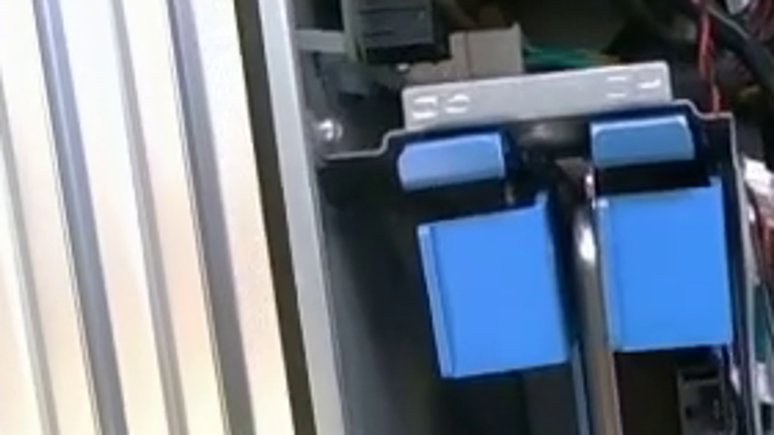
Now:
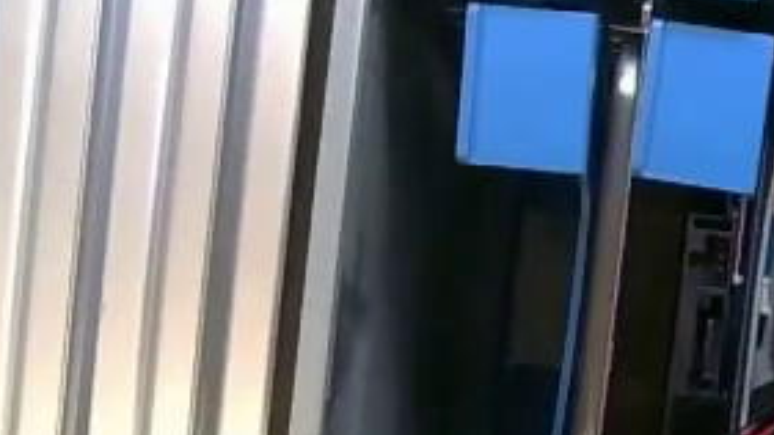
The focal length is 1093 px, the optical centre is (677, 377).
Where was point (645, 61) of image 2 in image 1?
[601, 236]
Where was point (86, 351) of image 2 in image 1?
out of view
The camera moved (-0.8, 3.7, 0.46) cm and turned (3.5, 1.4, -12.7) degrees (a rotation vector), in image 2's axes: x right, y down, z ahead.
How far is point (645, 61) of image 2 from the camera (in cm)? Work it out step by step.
Match in image 1: (601, 236)
Lens distortion: small
With the camera's turn undone = (601, 236) rotated by (-3.5, -1.4, 12.7) degrees = (600, 287)
Parallax in y = 287 - 61 = 226 px
Pixels from centre = 287 - 377 = -90 px
Depth = (focal length * move down - pixels from centre * move ahead) / parallax = (1093 * 3.7 - (-90) * 0.46) / 226 = (4044.1 - (-41.4)) / 226 = 4085.5 / 226 = 18.1 cm
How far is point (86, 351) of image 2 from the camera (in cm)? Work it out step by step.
Match in image 1: out of view, so can't triangulate
Depth by eye ≈ 33.7 cm
